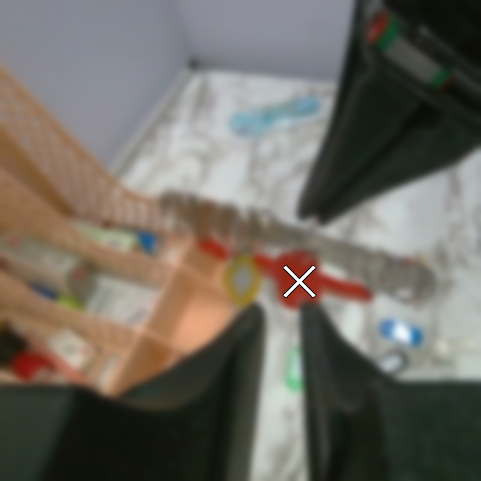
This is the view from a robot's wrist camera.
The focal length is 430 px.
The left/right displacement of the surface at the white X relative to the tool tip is 6 mm to the right.
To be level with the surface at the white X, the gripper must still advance 32 mm.
